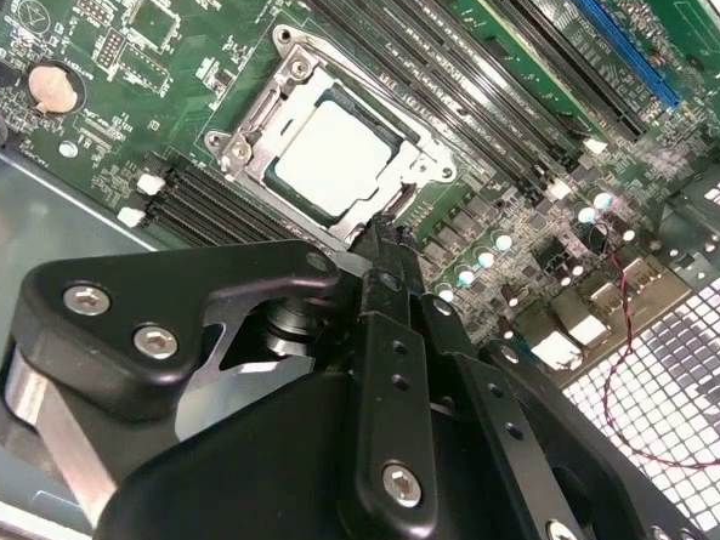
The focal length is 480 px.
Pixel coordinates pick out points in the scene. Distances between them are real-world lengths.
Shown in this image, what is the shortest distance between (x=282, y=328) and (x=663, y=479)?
0.566ft

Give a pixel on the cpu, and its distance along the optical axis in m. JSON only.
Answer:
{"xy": [332, 155], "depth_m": 0.216}

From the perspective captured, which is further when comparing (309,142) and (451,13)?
(309,142)

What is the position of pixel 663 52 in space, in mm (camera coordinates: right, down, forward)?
(110, -79, 176)

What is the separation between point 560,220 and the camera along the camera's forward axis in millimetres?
242

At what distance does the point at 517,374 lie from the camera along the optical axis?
110 millimetres

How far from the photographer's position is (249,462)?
6.3 cm

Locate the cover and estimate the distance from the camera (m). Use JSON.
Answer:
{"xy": [284, 77], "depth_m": 0.203}

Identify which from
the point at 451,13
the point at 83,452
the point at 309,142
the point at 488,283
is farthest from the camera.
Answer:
the point at 488,283

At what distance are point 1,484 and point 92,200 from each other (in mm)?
149

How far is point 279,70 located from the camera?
202 millimetres

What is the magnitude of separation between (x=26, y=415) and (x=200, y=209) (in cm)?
17.4

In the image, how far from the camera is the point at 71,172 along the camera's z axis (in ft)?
0.747

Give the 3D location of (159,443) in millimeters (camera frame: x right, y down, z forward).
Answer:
(-28, 24, 66)

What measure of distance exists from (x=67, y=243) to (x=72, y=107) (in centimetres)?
5.9

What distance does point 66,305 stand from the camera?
0.067 m

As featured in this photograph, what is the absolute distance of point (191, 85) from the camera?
209 mm

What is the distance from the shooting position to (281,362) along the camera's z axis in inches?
4.28

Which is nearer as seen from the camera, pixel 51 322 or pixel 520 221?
pixel 51 322
